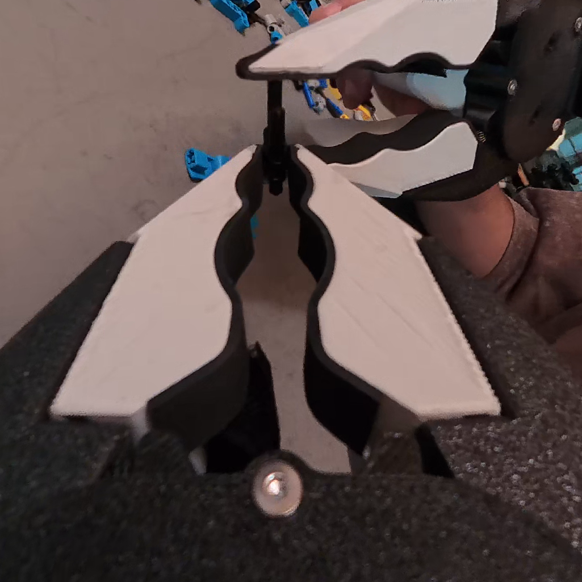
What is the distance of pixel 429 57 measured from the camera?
0.493ft

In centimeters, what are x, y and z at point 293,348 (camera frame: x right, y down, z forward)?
(0.1, 2.5, 23.6)

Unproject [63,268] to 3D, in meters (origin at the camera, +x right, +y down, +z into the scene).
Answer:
(-0.073, -0.009, 0.147)

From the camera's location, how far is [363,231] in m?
0.097

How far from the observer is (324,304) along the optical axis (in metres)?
0.083

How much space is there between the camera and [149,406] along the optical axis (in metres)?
0.068

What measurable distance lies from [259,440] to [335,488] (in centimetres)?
14.2

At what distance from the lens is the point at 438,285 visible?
86 mm

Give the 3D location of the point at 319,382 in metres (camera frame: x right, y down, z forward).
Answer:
(0.005, 0.013, 0.078)

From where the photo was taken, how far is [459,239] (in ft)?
1.266

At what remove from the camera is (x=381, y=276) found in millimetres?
87

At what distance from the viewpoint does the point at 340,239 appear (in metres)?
0.095

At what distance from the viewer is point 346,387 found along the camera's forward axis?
0.074 metres
